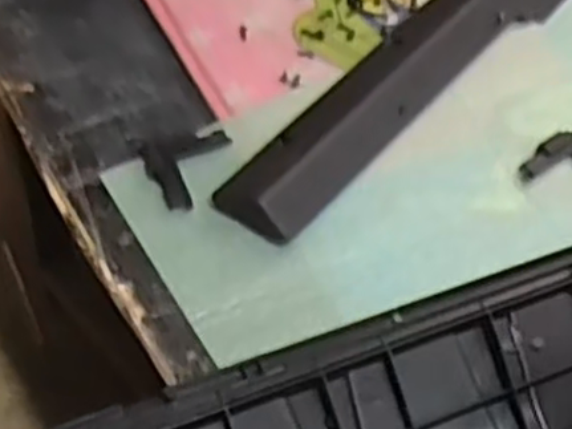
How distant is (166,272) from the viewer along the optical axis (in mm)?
424

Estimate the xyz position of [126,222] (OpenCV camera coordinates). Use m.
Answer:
(-0.080, 0.004, 0.441)

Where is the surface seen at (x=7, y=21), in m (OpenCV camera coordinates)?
(-0.165, -0.114, 0.519)

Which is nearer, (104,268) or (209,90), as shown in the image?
(104,268)

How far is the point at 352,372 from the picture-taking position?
0.365 metres

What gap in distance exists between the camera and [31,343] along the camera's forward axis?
0.709m

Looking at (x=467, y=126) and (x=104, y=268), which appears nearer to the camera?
(x=104, y=268)

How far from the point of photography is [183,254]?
430 mm

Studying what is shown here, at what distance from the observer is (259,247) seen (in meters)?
0.433

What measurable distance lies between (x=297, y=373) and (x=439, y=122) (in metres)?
0.193

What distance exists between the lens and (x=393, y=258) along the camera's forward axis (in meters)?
0.438

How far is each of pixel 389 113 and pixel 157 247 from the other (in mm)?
144

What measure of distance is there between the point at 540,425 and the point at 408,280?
0.091 metres

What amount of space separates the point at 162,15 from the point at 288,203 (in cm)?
16.3

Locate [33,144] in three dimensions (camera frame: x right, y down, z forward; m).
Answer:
(-0.134, -0.037, 0.463)

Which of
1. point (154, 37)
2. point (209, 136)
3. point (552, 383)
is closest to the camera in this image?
point (552, 383)

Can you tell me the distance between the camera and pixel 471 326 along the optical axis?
377 mm

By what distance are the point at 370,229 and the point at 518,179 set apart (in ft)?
0.287

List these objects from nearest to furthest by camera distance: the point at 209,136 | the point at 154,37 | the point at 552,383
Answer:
1. the point at 552,383
2. the point at 209,136
3. the point at 154,37

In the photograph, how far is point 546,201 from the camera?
1.522ft

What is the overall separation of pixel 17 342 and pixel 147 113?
0.307 m

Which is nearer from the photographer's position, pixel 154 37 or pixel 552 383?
pixel 552 383

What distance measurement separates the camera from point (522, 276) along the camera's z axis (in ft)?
1.292
